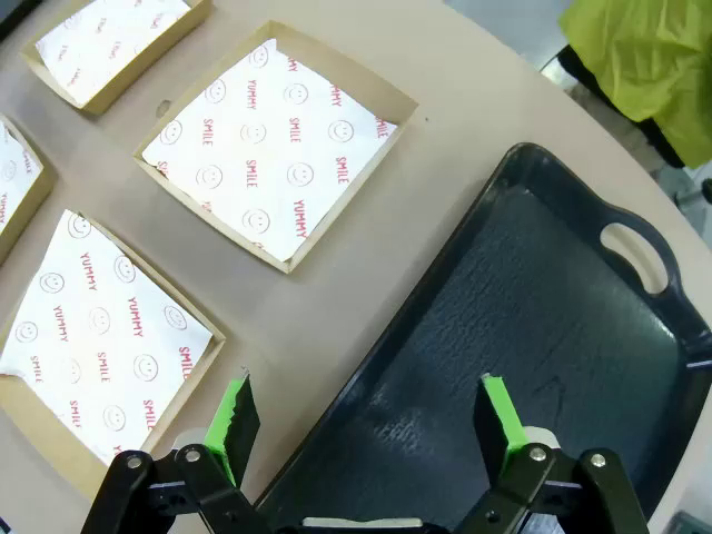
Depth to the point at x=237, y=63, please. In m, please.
0.274 meters
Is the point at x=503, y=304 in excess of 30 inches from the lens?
No
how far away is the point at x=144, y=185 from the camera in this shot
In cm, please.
25.0 centimeters
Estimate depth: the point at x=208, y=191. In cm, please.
25.5 centimeters
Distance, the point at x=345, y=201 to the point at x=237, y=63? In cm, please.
14.4 centimeters
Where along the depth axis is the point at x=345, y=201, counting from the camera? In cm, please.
26.4 centimeters
